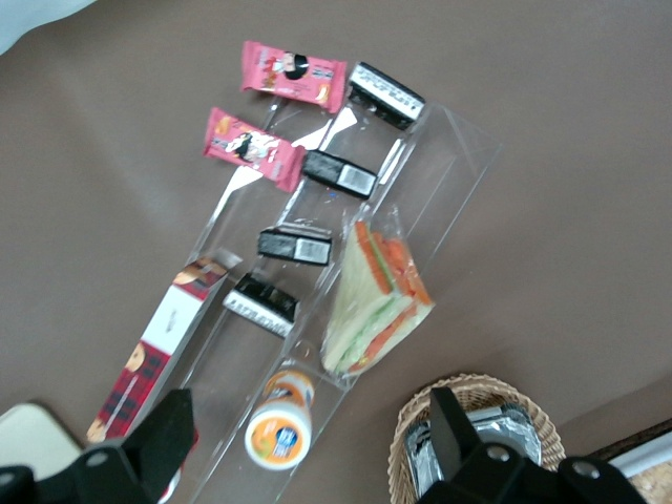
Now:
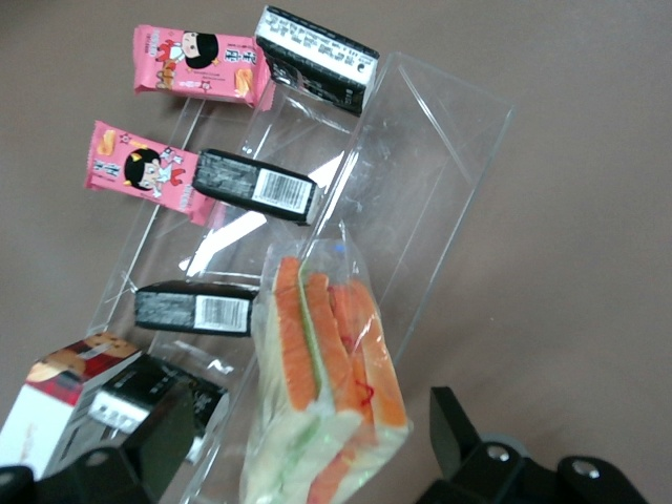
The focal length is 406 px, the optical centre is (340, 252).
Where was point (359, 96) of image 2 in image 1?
[408, 123]
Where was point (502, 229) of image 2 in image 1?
[486, 211]
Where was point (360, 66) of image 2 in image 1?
[413, 107]
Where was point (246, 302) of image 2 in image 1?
[327, 246]
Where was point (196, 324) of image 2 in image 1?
[295, 256]
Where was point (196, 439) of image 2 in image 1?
[288, 324]
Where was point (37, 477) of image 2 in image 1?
[176, 343]
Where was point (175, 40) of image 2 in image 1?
[277, 57]
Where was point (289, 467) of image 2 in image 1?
[368, 326]
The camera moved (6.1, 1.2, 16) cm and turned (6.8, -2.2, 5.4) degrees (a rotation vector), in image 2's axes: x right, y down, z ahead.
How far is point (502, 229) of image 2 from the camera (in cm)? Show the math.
Same point in image 1: (486, 211)
Lens distortion: small
With the camera's turn undone = (486, 211) rotated by (-6.8, 2.2, -5.4) degrees = (500, 245)
Shift in y = 245 - 229 = 16 px
Pixels from centre = 245 - 252 = -7 px
Depth = (focal length * move down - pixels from centre * move ahead) / shift = (406 * 1.2 - (-7) * 16) / 16 = (487.2 - (-112)) / 16 = 599.2 / 16 = 37.5 cm
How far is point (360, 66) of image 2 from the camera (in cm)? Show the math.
Same point in image 1: (413, 107)
Lens distortion: small
With the camera's turn undone = (413, 107) rotated by (-6.8, 2.2, -5.4) degrees = (415, 152)
Shift in y = 152 - 66 = 86 px
Pixels from centre = 152 - 252 = -100 px
Depth = (focal length * move down - pixels from centre * move ahead) / shift = (406 * 1.2 - (-100) * 16) / 86 = (487.2 - (-1600)) / 86 = 2087.2 / 86 = 24.3 cm
